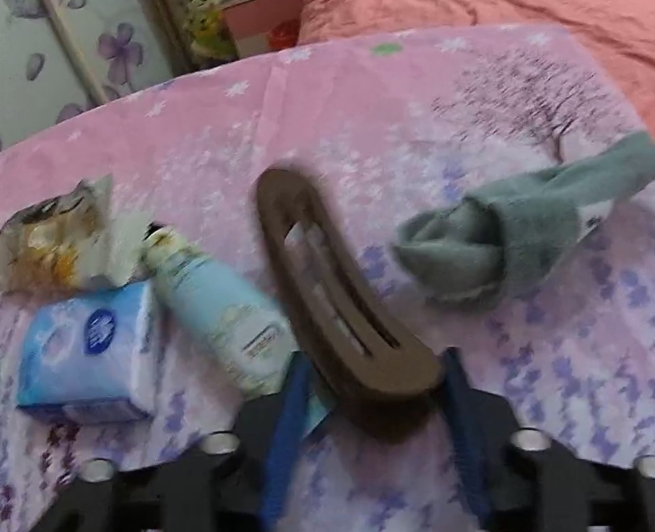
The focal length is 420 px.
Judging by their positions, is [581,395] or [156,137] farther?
[156,137]

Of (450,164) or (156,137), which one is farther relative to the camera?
(156,137)

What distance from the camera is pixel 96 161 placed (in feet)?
0.943

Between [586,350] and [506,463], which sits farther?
[586,350]

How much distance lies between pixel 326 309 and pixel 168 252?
0.073 meters

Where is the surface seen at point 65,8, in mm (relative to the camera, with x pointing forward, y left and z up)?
(1155, 1033, 951)

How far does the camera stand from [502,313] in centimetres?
13.4

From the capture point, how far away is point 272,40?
1.628 m

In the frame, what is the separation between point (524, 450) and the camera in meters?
0.070

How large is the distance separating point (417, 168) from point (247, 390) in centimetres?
12.2

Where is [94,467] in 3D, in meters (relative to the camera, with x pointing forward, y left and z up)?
(0.070, 0.049, -0.041)

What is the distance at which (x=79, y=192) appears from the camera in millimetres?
183

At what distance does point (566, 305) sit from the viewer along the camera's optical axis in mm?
129

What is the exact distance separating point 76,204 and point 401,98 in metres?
0.185

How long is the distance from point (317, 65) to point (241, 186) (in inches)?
5.07

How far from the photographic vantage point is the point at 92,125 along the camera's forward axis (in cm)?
34.1

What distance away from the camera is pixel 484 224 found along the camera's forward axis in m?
0.130
